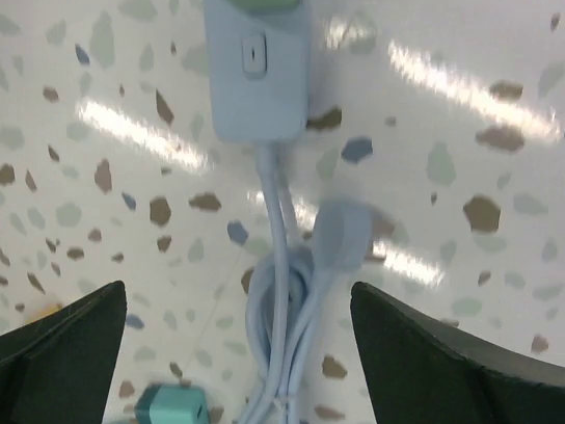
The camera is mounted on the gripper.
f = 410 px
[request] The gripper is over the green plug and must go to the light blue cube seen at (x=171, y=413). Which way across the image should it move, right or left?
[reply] left
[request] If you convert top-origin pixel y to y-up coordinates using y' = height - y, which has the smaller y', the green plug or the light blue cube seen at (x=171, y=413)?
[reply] the light blue cube
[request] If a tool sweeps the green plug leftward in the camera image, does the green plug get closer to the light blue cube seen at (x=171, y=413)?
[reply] yes
